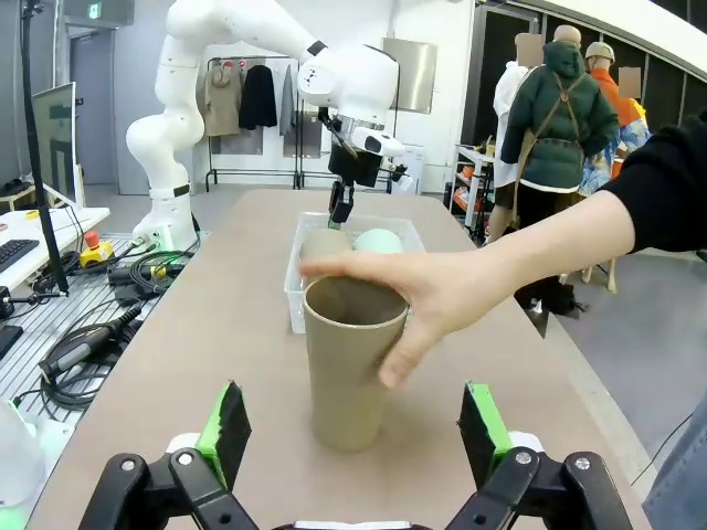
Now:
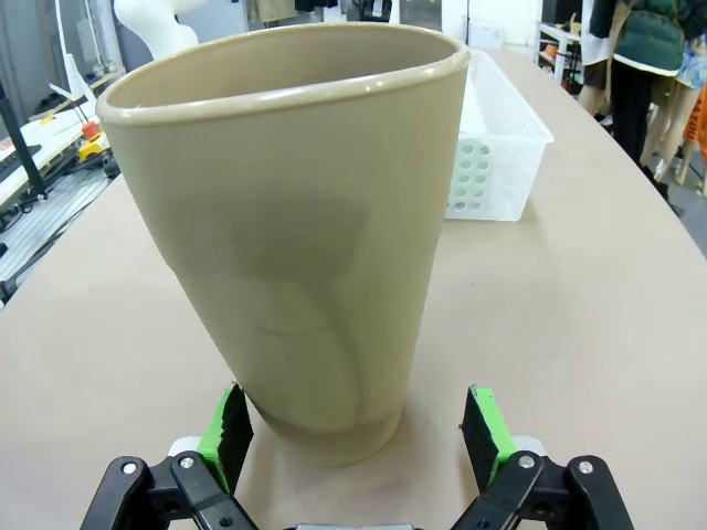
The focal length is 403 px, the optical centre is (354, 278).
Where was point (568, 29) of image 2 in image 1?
[484, 151]
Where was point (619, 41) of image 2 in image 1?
[525, 167]
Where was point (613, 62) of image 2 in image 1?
[520, 186]
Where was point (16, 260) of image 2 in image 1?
[36, 344]
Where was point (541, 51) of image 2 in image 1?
[459, 172]
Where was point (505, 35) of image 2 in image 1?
[426, 157]
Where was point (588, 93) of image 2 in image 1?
[498, 211]
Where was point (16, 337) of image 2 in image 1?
[131, 398]
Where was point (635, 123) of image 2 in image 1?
hidden
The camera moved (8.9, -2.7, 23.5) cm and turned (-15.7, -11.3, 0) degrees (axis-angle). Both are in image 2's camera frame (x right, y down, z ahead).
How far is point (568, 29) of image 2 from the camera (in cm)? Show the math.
Match in image 1: (484, 151)
Lens distortion: too large to triangulate
Estimated depth ≈ 231.8 cm
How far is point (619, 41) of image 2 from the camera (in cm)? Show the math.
Match in image 1: (525, 167)
Lens distortion: too large to triangulate
Estimated depth ≈ 122.4 cm
